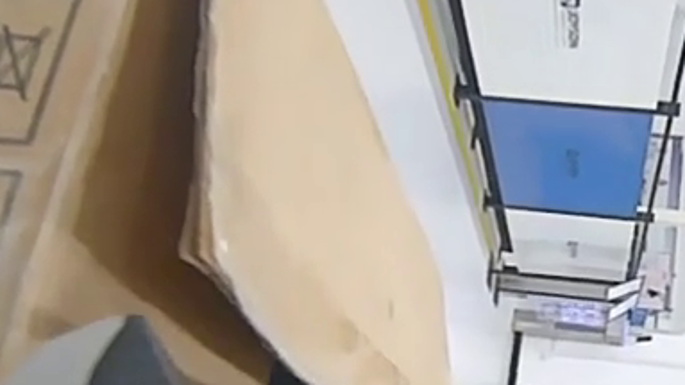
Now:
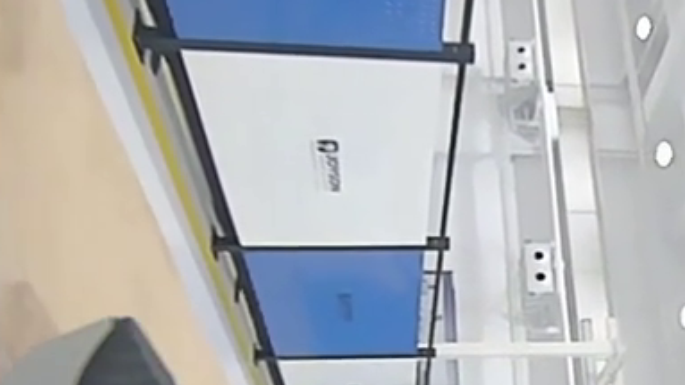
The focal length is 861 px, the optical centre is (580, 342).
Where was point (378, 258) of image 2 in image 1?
[608, 118]
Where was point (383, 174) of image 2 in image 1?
[621, 33]
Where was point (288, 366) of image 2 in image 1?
[514, 215]
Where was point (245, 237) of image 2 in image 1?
[485, 86]
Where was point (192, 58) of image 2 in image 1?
out of view
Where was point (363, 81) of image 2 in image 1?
out of view
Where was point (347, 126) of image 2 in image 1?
out of view
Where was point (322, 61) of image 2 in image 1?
out of view
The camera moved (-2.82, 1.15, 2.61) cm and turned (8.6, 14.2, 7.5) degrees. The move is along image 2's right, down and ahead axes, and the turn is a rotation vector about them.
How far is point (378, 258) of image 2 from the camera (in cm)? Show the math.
In image 1: (608, 118)
Lens distortion: small
With the camera's turn undone = (608, 118) rotated by (-8.6, -14.2, -7.5) degrees = (373, 260)
Disparity in x = 373 - 378 = -5 px, too small to triangulate
Depth by eye: about 443.5 cm
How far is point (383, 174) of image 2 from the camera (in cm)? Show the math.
In image 1: (621, 33)
Lens distortion: small
With the camera's turn undone = (621, 33) rotated by (-8.6, -14.2, -7.5) degrees = (376, 178)
Disparity in x = 376 - 383 = -7 px, too small to triangulate
Depth by eye: about 376.6 cm
